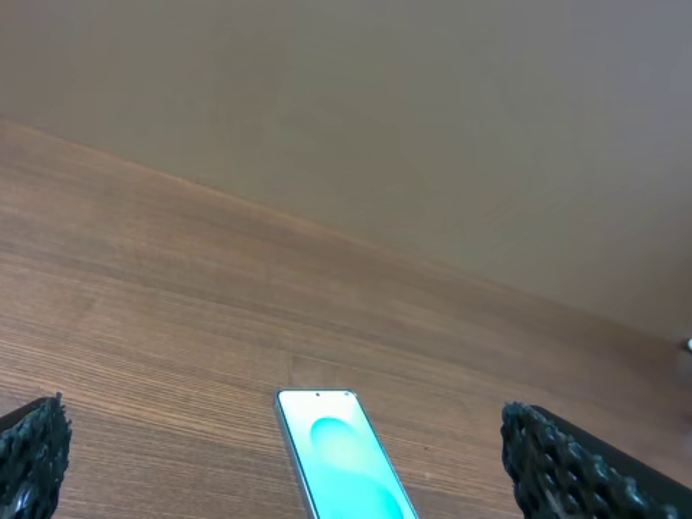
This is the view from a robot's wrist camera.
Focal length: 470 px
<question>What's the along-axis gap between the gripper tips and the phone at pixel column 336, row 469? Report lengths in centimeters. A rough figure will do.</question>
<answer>14</answer>
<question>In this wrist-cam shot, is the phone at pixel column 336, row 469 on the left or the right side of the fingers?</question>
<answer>right</answer>
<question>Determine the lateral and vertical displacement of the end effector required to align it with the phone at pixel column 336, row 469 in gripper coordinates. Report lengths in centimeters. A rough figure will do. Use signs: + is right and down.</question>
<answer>3, 18</answer>
